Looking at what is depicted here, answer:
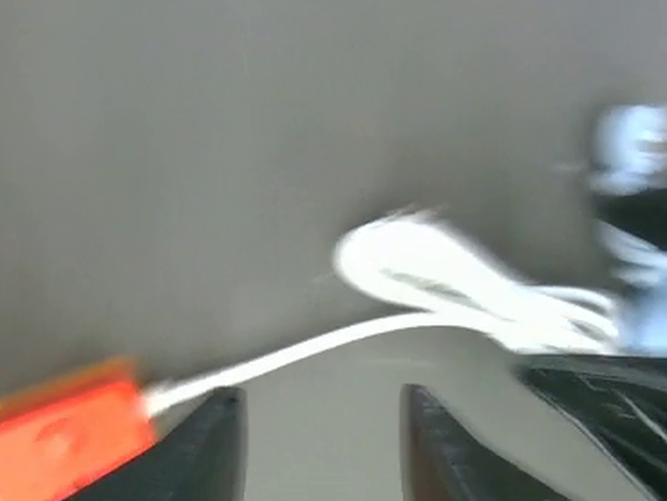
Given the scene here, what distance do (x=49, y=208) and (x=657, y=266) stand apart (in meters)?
0.32

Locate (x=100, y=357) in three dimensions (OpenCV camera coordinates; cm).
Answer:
(-11.5, 5.3, 34.3)

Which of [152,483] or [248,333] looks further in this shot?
[248,333]

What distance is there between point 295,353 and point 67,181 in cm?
14.1

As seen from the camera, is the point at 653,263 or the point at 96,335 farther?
the point at 653,263

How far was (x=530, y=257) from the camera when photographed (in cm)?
40.6

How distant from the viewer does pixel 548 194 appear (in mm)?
409

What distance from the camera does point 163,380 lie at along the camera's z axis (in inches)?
13.82

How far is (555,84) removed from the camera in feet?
1.35

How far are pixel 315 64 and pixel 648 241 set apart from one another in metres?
0.18

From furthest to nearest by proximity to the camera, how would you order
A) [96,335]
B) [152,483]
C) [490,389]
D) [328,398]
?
[490,389]
[328,398]
[96,335]
[152,483]

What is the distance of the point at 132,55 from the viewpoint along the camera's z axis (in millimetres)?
350

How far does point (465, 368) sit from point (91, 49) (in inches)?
10.05

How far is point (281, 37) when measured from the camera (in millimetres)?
369

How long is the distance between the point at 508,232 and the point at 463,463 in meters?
0.32

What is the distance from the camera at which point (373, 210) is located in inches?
15.00

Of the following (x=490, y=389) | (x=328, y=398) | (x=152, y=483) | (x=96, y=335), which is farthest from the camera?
(x=490, y=389)

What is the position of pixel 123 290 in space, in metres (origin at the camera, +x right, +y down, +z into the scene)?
(-0.104, 0.020, 0.347)

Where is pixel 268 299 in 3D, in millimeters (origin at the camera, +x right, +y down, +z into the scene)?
(-34, 26, 366)

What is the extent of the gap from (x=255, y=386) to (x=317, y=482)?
0.06 meters

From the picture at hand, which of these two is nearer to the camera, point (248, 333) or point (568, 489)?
point (248, 333)

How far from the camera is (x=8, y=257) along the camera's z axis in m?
0.33

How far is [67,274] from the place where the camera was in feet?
1.11
